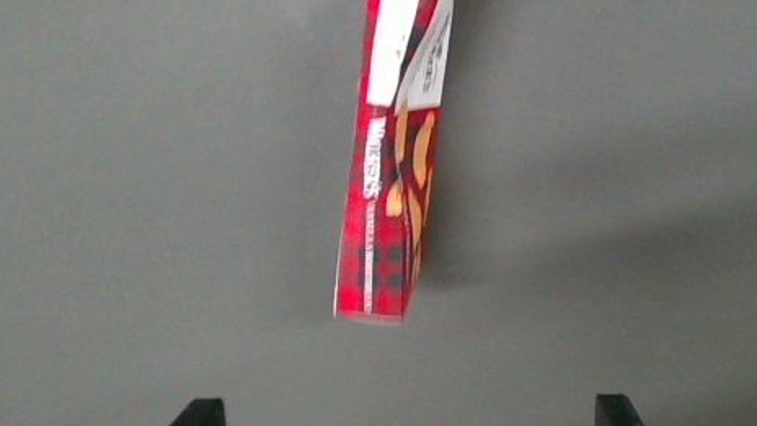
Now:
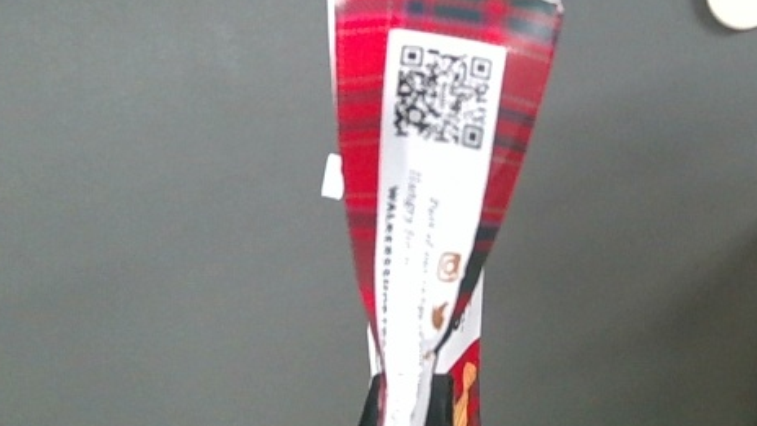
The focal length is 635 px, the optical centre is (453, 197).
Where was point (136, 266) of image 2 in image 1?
[183, 253]
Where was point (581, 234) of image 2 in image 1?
[728, 243]
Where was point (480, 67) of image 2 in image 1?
moved
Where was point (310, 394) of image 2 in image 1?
[378, 415]
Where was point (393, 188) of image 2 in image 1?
moved
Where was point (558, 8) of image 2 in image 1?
moved
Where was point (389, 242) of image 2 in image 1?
moved
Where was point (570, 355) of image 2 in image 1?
[701, 394]
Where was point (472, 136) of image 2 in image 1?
moved
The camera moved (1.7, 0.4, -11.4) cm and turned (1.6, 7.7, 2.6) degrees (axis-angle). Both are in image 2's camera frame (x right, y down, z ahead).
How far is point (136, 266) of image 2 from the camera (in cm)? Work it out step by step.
In image 1: (183, 253)
Lens distortion: small
With the camera's turn undone = (183, 253) rotated by (-1.6, -7.7, -2.6) degrees = (78, 291)
Shift in x = 78 − 136 = -58 px
Pixels from centre = 78 − 453 = -375 px
Depth = (focal length × move right − pixels from centre × move ahead) ÷ shift = (635 × 1.7 − (-375) × (-11.4)) ÷ (-58) = (1079.5 − 4275) ÷ (-58) = -3195.5 ÷ (-58) = 55.1 cm
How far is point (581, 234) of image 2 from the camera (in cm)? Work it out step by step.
In image 1: (728, 243)
Lens distortion: small
With the camera's turn undone = (728, 243) rotated by (-1.6, -7.7, -2.6) degrees = (634, 248)
Shift in x = 634 − 581 = 53 px
Pixels from centre = 634 − 453 = 181 px
Depth = (focal length × move right − pixels from centre × move ahead) ÷ shift = (635 × 1.7 − 181 × (-11.4)) ÷ 53 = (1079.5 − (-2063.4)) ÷ 53 = 3142.9 ÷ 53 = 59.3 cm
